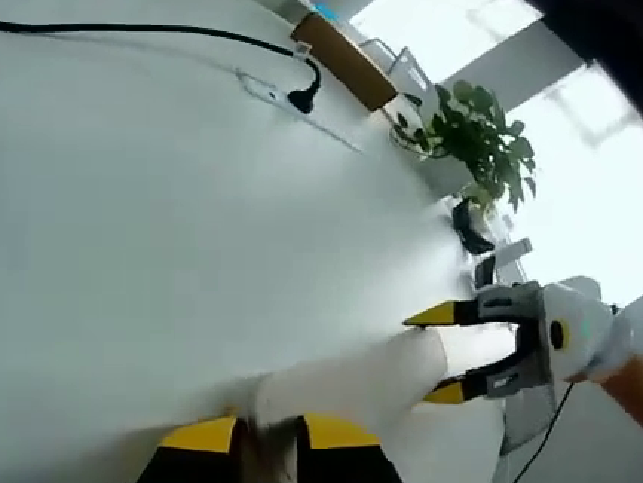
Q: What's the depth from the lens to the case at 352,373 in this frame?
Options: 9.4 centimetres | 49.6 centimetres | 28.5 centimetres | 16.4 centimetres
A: 16.4 centimetres
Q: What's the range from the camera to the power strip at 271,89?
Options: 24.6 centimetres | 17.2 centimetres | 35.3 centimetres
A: 35.3 centimetres
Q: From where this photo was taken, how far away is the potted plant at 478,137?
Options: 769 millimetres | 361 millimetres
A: 769 millimetres
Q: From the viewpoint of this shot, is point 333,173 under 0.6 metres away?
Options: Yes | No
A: Yes
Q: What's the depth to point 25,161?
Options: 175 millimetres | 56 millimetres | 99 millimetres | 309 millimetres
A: 99 millimetres
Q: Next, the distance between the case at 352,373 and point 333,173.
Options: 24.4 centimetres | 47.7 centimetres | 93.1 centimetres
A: 24.4 centimetres
